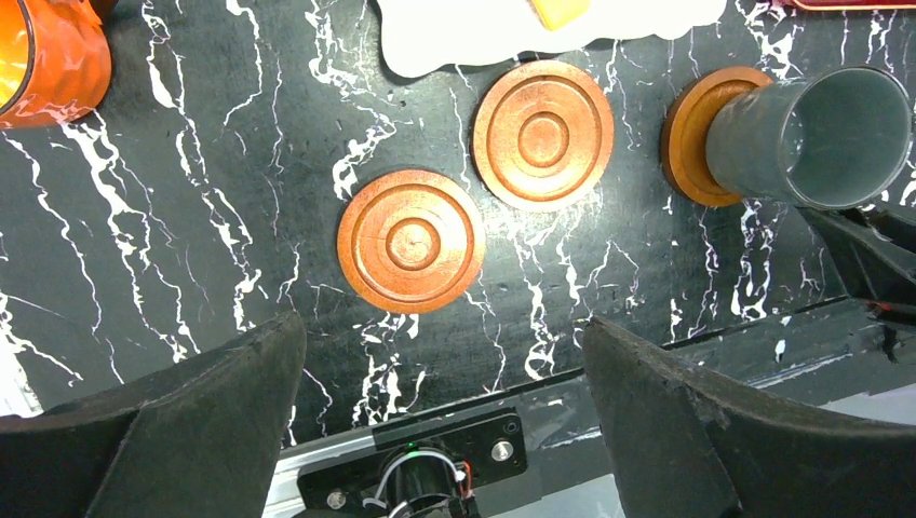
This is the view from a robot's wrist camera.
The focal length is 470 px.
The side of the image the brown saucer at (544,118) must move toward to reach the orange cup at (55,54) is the left.
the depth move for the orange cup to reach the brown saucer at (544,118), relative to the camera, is farther
